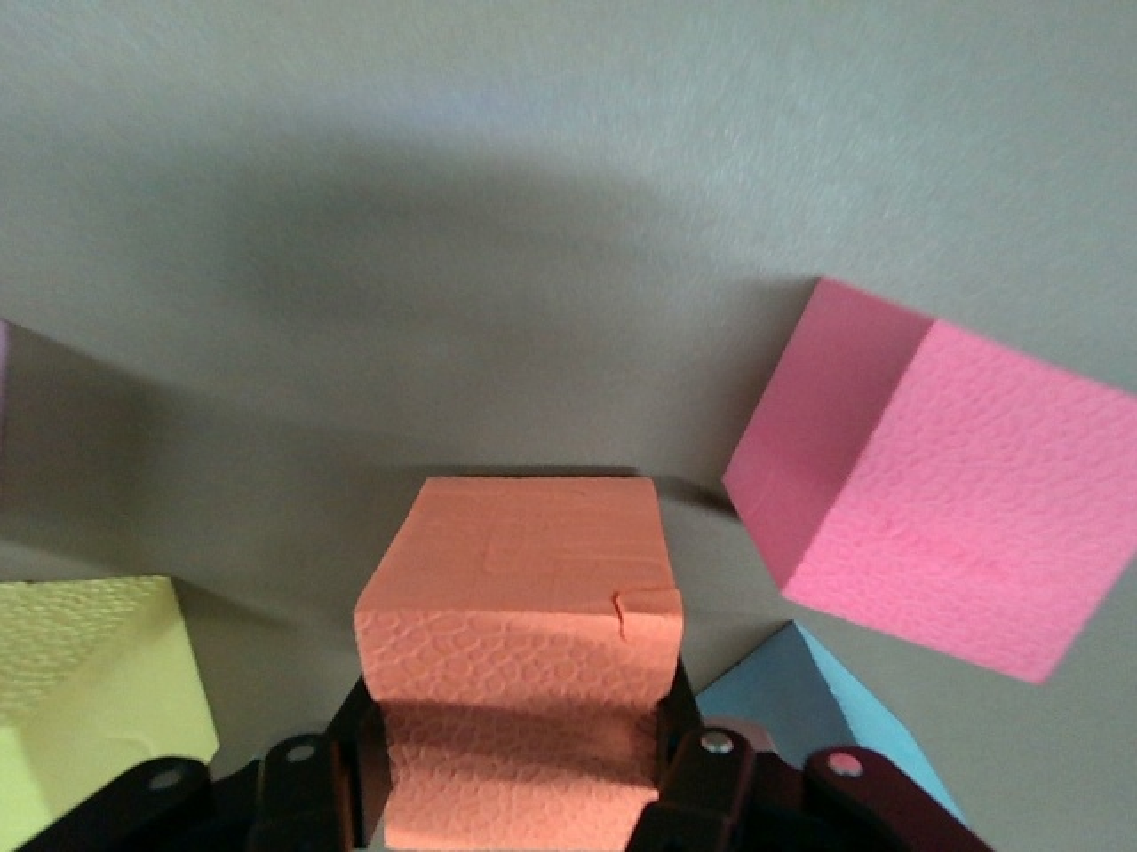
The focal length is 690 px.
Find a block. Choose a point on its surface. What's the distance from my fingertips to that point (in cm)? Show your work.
Where the fingertips would meet: pixel (527, 679), depth ≈ 16.4 cm
Block: pixel (930, 483), depth ≈ 12.4 cm
Forward = object depth - fingertip depth = 12.4 - 16.4 = -4.0 cm
Right of the fingertips ≈ 7.5 cm
Down from the fingertips ≈ -5.0 cm
Total distance = √(forward² + right² + down²) = √((-4.0)² + 7.5² + (-5.0)²) = 9.9 cm
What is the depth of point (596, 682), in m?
0.12
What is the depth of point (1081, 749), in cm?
21.6
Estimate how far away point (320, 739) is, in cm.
11.7
